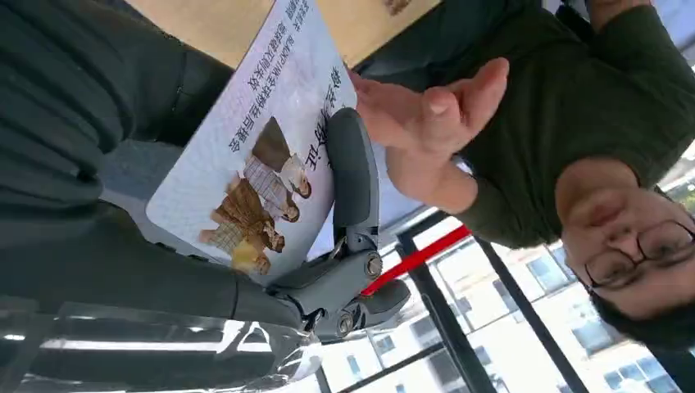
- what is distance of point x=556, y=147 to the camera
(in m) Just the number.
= 0.643
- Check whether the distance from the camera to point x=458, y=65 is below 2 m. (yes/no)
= yes
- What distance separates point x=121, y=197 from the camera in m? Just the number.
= 1.656
